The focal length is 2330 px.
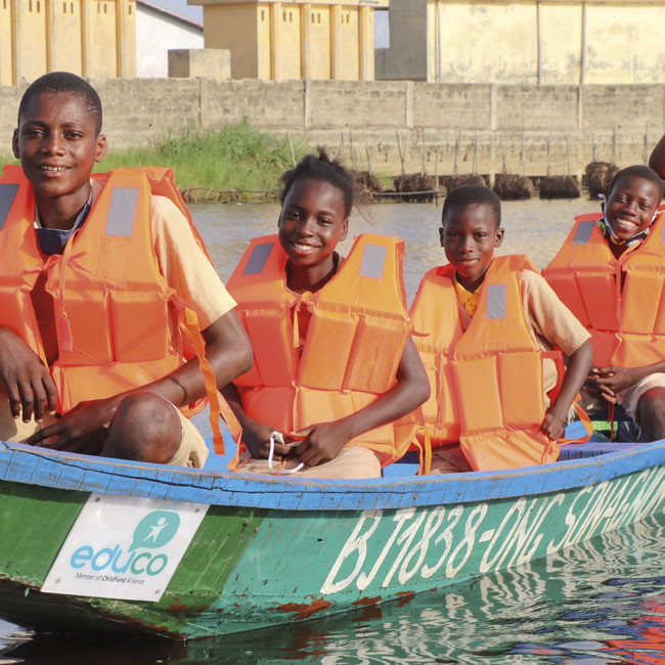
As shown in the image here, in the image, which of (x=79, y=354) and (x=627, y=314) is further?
(x=627, y=314)

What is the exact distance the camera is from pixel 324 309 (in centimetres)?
735

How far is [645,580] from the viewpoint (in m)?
8.43

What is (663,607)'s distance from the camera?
7.88 metres

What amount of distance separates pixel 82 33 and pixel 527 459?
3897 centimetres

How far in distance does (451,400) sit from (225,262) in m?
17.9

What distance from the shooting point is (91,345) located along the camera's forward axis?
20.5 feet

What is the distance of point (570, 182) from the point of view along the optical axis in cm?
4695

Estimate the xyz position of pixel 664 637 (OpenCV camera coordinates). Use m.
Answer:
(1.05, 0.97, 7.37)

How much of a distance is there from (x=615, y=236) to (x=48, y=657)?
3.83 m

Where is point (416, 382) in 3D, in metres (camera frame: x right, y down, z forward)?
(0.27, 0.16, 7.31)

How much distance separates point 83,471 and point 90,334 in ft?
2.31

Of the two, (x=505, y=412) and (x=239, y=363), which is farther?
(x=505, y=412)

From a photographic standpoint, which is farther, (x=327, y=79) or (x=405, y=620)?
(x=327, y=79)

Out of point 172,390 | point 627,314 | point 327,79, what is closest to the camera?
point 172,390

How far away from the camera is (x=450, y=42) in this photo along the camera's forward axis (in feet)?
180

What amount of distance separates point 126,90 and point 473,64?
1279cm

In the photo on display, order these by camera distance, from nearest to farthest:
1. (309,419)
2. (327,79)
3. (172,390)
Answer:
(172,390), (309,419), (327,79)

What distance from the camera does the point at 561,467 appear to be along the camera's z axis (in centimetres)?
786

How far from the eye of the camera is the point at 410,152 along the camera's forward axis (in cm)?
5072

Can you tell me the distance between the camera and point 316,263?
7.46 m

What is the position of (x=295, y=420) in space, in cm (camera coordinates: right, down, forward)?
(-12, 28, 728)

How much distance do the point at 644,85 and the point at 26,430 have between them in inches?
1902
